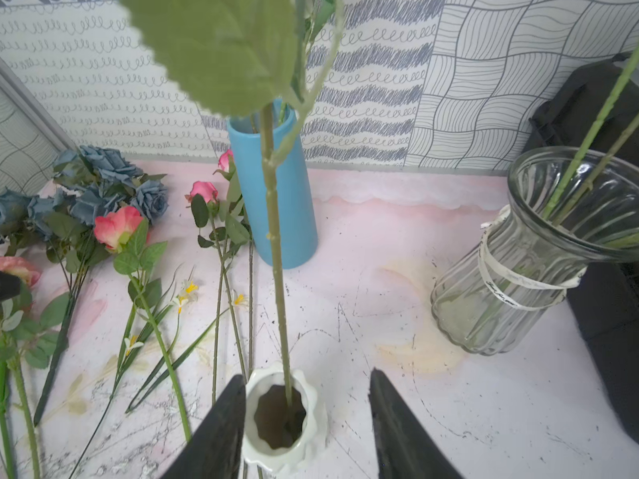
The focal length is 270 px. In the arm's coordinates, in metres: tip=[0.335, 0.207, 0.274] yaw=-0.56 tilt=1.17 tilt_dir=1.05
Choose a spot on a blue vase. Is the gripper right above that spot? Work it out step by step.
Blue vase: pixel (293, 187)
Going straight down, the gripper lands at: (317, 421)
Offset right in the picture ≈ -0.023 m
Offset up in the picture ≈ 0.213 m
Picture right, in the arm's axes = (cos(yaw), sin(yaw)) = (cos(-0.56), sin(-0.56)) = (0.847, -0.531)
Picture up, in the arm's axes = (-sin(yaw), cos(yaw)) = (0.531, 0.847)
Move = offset right × picture right + offset up × picture up = -0.023 × (0.847, -0.531) + 0.213 × (0.531, 0.847) = (0.094, 0.193) m
Target = tip + move = (0.335, 0.207) + (0.094, 0.193) = (0.429, 0.400) m
Length of the move = √(0.094² + 0.193²) = 0.215 m
Lined up (within 0.02 m)? 0.215 ≥ 0.02, so no
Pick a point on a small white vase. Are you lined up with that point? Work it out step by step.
Small white vase: pixel (280, 461)
Going straight down, the gripper lands at: (317, 421)
Offset right in the picture ≈ -0.020 m
Offset up in the picture ≈ -0.017 m
Picture right, in the arm's axes = (cos(yaw), sin(yaw)) = (cos(-0.56), sin(-0.56)) = (0.847, -0.531)
Picture up, in the arm's axes = (-sin(yaw), cos(yaw)) = (0.531, 0.847)
Move = offset right × picture right + offset up × picture up = -0.020 × (0.847, -0.531) + (-0.017) × (0.531, 0.847) = (-0.026, -0.004) m
Target = tip + move = (0.335, 0.207) + (-0.026, -0.004) = (0.309, 0.203) m
Length of the move = √((-0.026)² + (-0.004)²) = 0.026 m
Lined up (within 0.02 m)? 0.026 ≥ 0.02, so no
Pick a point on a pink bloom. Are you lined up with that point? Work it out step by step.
Pink bloom: pixel (117, 225)
Going straight down, the gripper lands at: (317, 421)
Offset right in the picture ≈ -0.313 m
Offset up in the picture ≈ 0.257 m
Picture right, in the arm's axes = (cos(yaw), sin(yaw)) = (cos(-0.56), sin(-0.56)) = (0.847, -0.531)
Picture up, in the arm's axes = (-sin(yaw), cos(yaw)) = (0.531, 0.847)
Move = offset right × picture right + offset up × picture up = -0.313 × (0.847, -0.531) + 0.257 × (0.531, 0.847) = (-0.129, 0.384) m
Target = tip + move = (0.335, 0.207) + (-0.129, 0.384) = (0.206, 0.591) m
Length of the move = √((-0.129)² + 0.384²) = 0.405 m
Lined up (within 0.02 m)? 0.405 ≥ 0.02, so no
